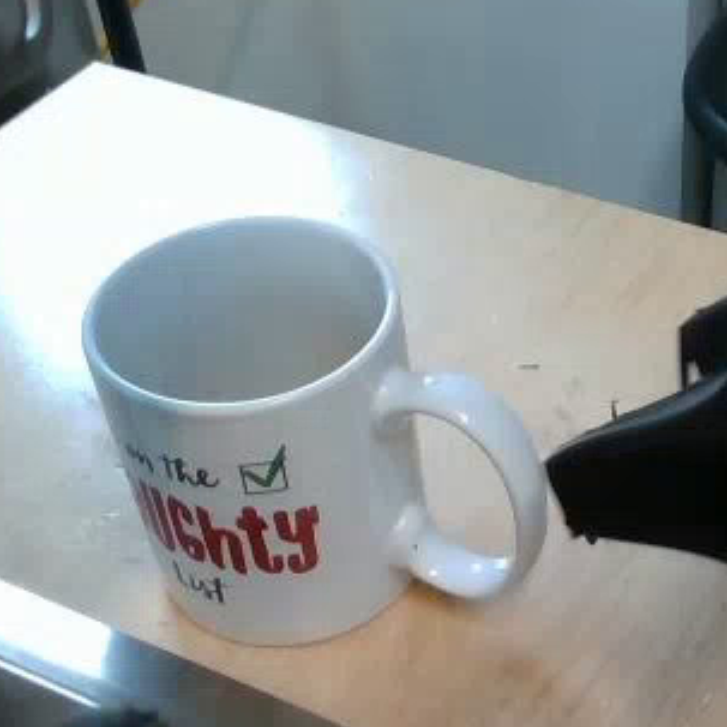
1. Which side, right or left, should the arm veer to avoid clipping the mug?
right
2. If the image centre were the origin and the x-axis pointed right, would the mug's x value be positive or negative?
negative
